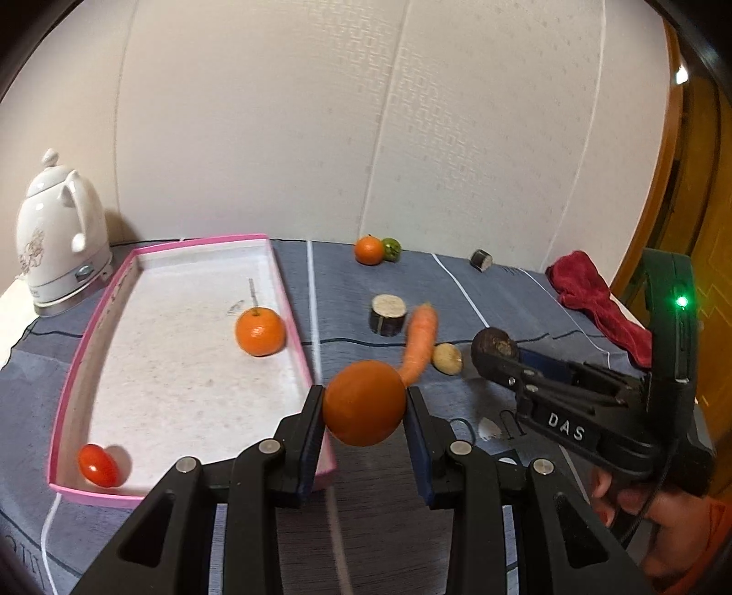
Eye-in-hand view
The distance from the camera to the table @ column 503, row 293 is 382 mm.
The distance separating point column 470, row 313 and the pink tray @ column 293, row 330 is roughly 217 mm.
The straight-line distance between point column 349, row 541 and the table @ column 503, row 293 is 377 mm.
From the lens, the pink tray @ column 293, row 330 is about 202 mm away.
